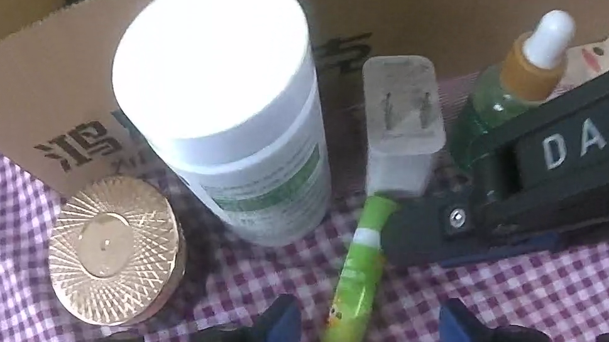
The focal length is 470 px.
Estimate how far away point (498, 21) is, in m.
0.189
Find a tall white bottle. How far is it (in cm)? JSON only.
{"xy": [222, 96], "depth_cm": 9.4}
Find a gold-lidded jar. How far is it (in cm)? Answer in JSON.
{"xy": [114, 251], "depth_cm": 15.1}
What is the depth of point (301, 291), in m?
0.189
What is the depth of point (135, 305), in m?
0.148
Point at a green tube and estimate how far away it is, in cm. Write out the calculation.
Location: (359, 278)
Endpoints: (340, 271), (379, 281)
Span in the image = sqrt((379 - 340)**2 + (281 - 271)**2) = 40 px
Real span ~ 1.5 cm
Depth = focal length * real span / span in the image = 470 * 1.5 / 40 = 17.6 cm
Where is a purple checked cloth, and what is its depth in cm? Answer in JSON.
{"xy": [587, 285], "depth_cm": 19.2}
